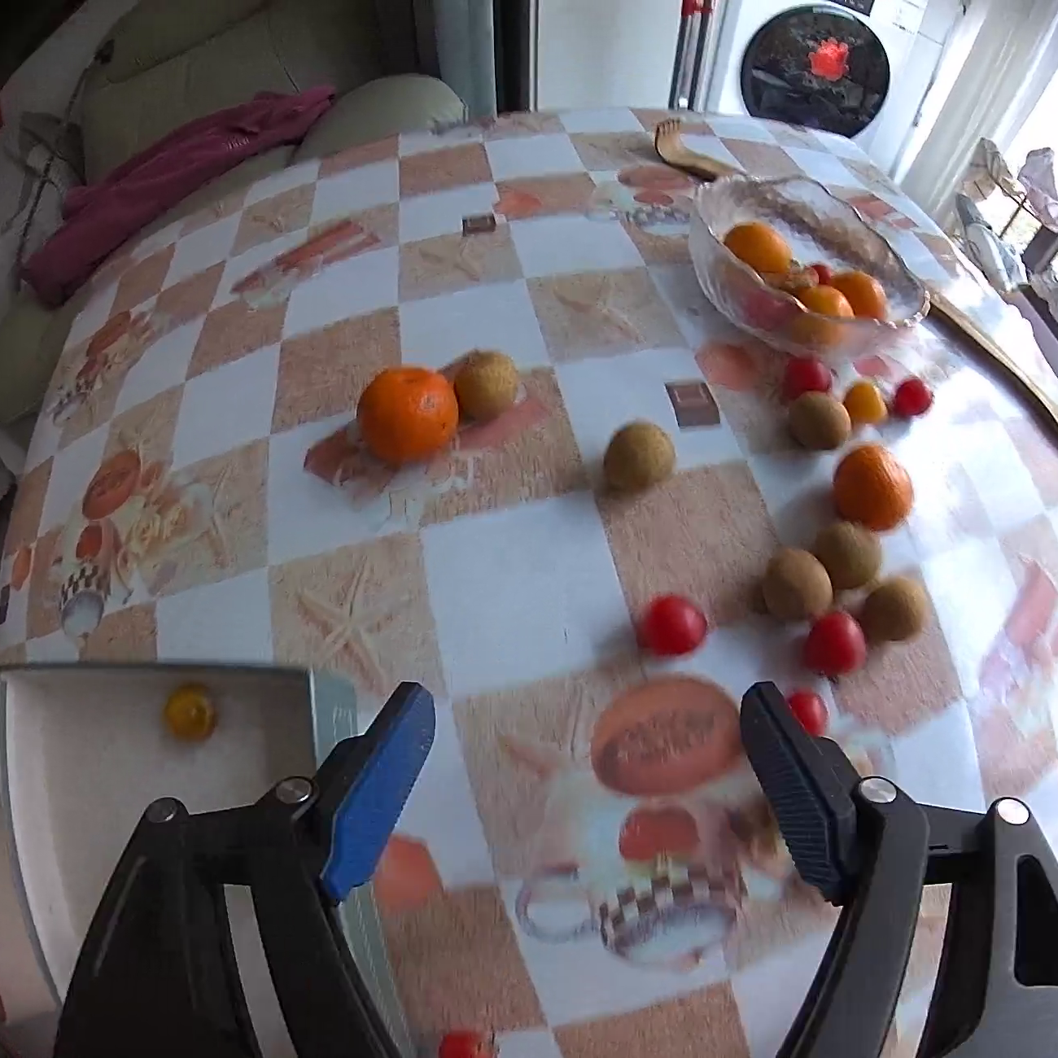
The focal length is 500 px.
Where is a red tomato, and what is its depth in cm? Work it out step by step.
Location: (675, 626)
Edge pixels: (641, 625), (707, 625)
Span in pixels = 707 - 641 = 66 px
Real span ~ 2.1 cm
Depth = focal length * real span / span in pixels = 500 * 2.1 / 66 = 15.9 cm
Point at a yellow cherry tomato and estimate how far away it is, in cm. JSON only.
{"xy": [187, 714], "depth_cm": 12.7}
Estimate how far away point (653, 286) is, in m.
0.231
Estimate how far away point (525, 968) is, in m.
0.125
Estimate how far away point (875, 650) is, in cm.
17.0
